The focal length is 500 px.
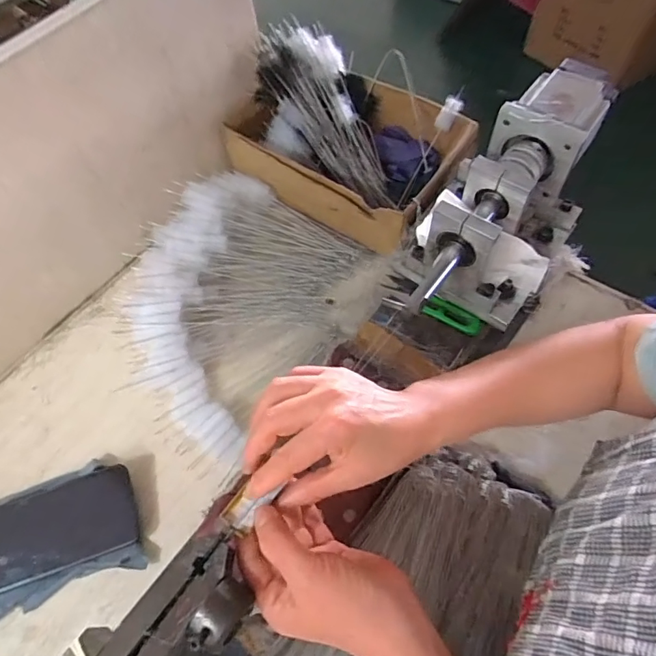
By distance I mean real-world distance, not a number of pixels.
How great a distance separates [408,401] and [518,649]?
16.3 centimetres

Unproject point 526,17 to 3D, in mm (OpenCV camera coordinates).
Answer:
(836, -1307, 2093)

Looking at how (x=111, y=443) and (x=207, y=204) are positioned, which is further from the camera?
(x=207, y=204)

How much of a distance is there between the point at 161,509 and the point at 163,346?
166 millimetres

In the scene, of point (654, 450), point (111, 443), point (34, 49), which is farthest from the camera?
point (111, 443)

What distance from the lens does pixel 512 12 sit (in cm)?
207.3

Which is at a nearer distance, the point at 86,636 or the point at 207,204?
the point at 86,636

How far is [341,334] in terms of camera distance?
1.930 ft

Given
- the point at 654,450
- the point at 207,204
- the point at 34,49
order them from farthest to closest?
the point at 207,204 → the point at 34,49 → the point at 654,450

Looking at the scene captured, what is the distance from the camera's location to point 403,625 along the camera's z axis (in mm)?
296

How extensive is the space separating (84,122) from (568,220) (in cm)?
51.5

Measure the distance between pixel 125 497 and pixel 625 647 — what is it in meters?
0.43

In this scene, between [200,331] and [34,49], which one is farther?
[200,331]

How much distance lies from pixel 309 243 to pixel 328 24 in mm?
2388

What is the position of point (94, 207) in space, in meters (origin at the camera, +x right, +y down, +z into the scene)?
(-0.265, -0.136, 0.564)

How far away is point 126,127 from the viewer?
53.6 cm

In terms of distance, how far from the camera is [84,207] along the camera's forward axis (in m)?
0.56

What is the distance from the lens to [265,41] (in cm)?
65.1

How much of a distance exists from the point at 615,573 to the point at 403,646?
125 mm

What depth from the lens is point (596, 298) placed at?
592 millimetres

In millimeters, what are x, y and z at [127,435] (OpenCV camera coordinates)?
(-218, 117, 542)

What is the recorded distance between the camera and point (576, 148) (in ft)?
1.55

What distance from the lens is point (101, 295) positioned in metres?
0.63
